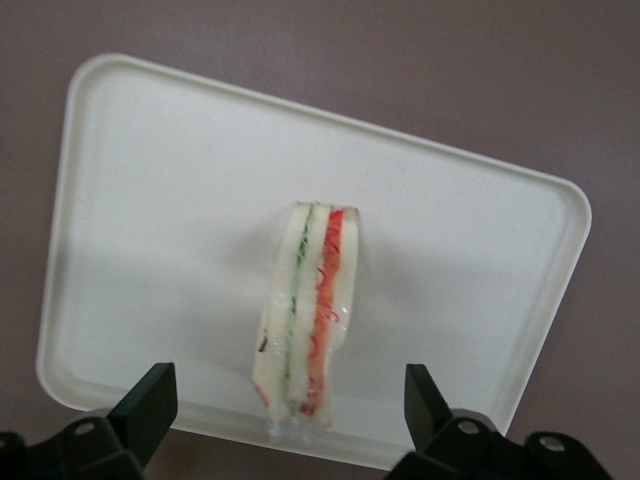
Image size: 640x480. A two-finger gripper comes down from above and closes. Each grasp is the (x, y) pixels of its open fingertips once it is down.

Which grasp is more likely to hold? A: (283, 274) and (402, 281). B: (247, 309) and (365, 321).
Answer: B

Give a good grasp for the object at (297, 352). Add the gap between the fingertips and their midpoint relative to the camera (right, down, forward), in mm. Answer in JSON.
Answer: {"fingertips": [[252, 304], [360, 321]], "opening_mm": 75, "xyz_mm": [-11, 47, 267]}

